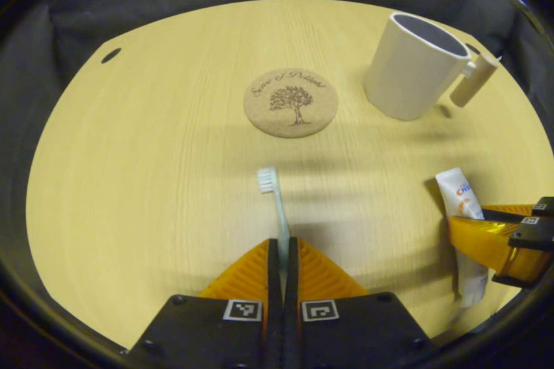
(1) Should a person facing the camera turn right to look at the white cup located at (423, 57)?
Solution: no
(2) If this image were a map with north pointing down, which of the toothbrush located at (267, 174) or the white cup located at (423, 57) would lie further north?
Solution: the toothbrush
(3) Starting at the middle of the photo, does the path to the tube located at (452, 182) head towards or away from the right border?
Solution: towards
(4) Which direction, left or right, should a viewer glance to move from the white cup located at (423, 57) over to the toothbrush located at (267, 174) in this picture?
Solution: left
